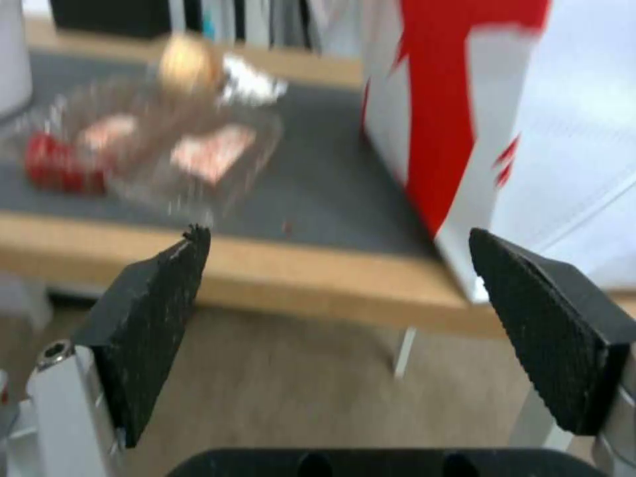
Depth to the surface at (x=108, y=352), please. No need to be exact. Spell it out. Seven centimetres.
Depth to the surface at (x=242, y=258), please. No need to be exact. Spell it out. Twenty-five centimetres.
Depth to the surface at (x=470, y=130), please. No need to be exact. Spell it out. Twenty-one centimetres.
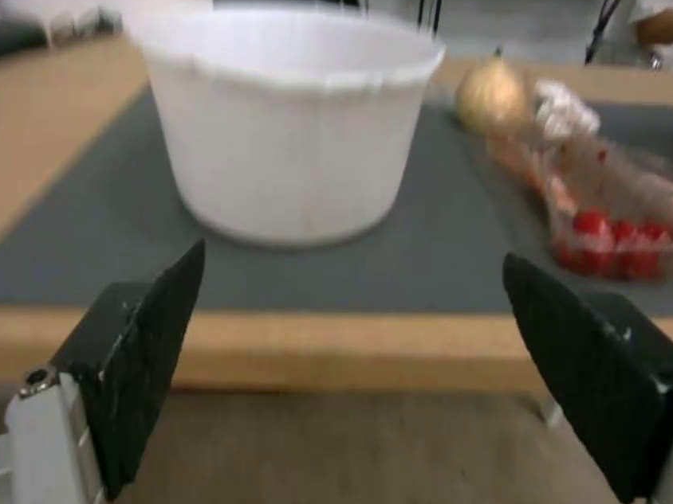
Depth to the surface at (x=294, y=471), please. No need to be exact. Spell it out. Ninety-nine centimetres.
Depth to the surface at (x=419, y=455), please. No need to be exact. Spell it out. One hundred five centimetres.
Depth to the surface at (x=544, y=410), please. No need to be exact. Spell it out. One hundred nineteen centimetres.
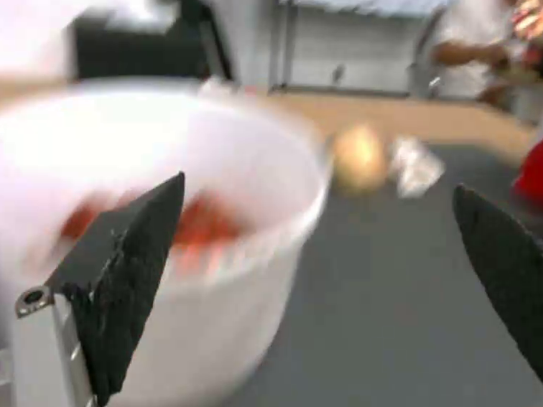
Depth to the surface at (x=440, y=391), please. No need to be exact. Spell it out. Twenty-three centimetres.
Depth to the surface at (x=428, y=297), please. No need to be exact. Spell it out. Twenty-nine centimetres.
Depth to the surface at (x=398, y=11), please. No need to be exact. Spell it out. Two hundred ninety centimetres.
